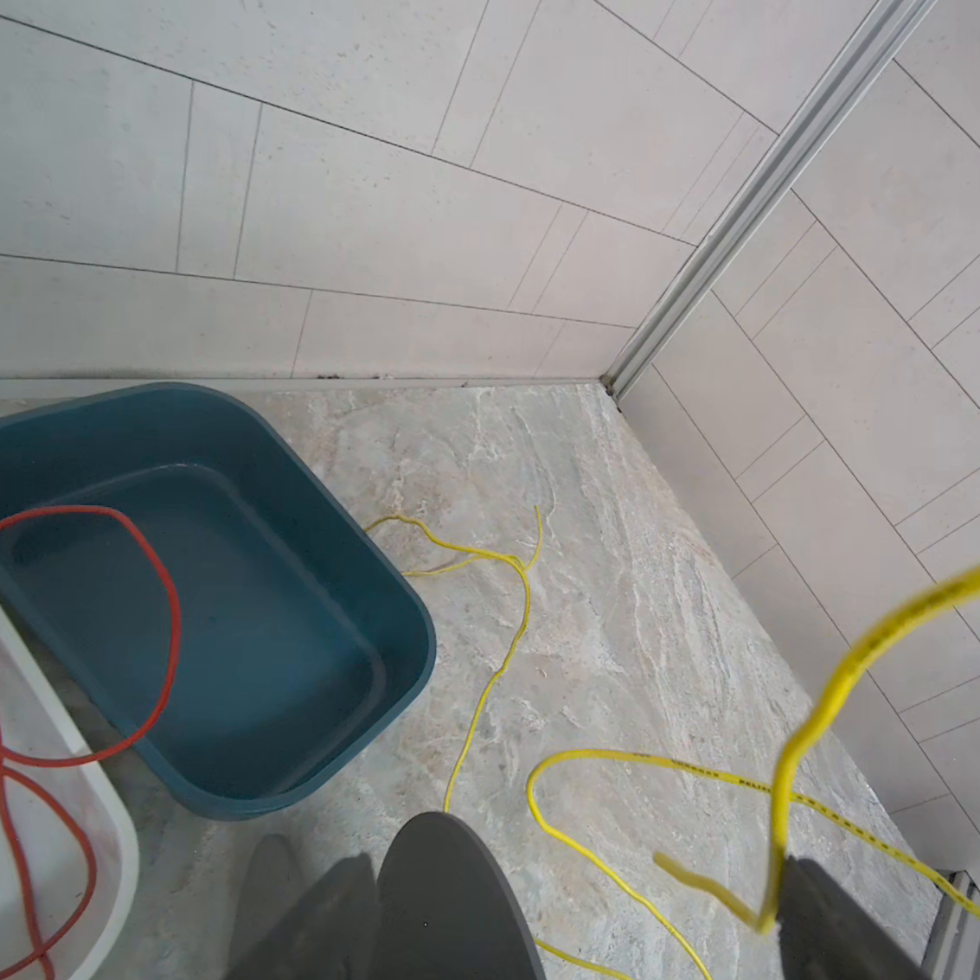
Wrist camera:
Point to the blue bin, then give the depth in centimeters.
(276, 720), 36 cm
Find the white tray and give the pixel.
(77, 801)
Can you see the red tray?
no
